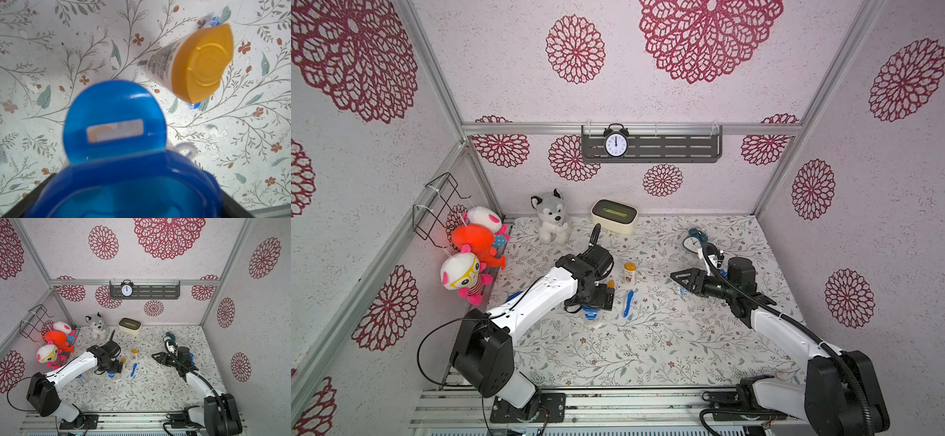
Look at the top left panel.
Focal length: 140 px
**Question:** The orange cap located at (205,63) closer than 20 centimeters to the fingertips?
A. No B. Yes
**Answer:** B

